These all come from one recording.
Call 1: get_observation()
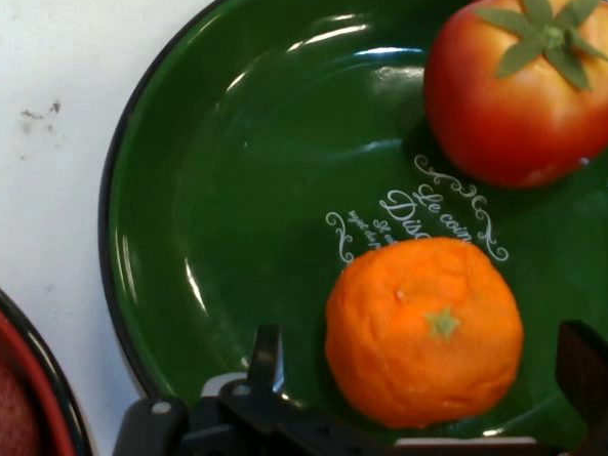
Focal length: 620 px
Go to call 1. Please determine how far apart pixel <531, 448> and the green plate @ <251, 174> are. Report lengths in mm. Straight line: 168 millimeters.
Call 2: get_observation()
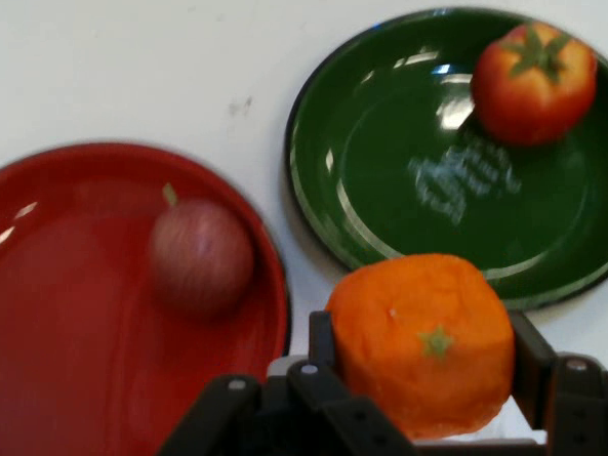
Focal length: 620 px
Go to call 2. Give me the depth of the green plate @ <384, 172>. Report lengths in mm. Its depth is about 413 millimeters.
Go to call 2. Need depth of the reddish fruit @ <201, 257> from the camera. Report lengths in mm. I'd say 339 millimeters.
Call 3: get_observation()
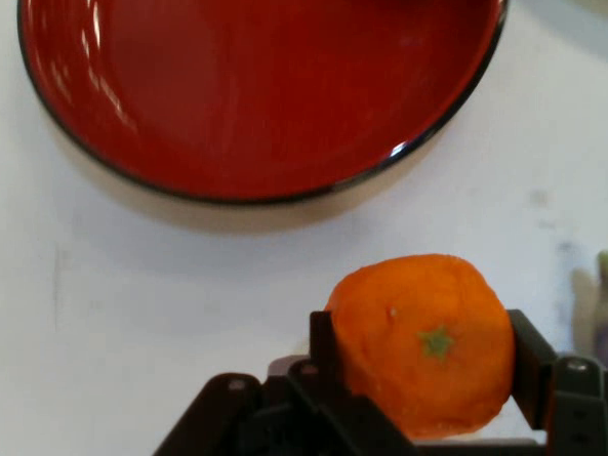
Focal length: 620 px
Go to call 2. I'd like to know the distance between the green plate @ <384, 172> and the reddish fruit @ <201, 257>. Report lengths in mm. Just about 143 millimeters.
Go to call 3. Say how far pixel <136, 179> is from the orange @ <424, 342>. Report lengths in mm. Around 168 millimeters.
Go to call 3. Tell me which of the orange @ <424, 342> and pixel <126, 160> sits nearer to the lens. It looks like the orange @ <424, 342> is nearer.
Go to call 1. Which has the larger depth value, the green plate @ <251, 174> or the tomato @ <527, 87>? The green plate, I'd say.
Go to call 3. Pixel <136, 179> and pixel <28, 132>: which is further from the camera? Pixel <28, 132> lies farther out.
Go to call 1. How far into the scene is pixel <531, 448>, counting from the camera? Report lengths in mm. It's 108 millimeters away.
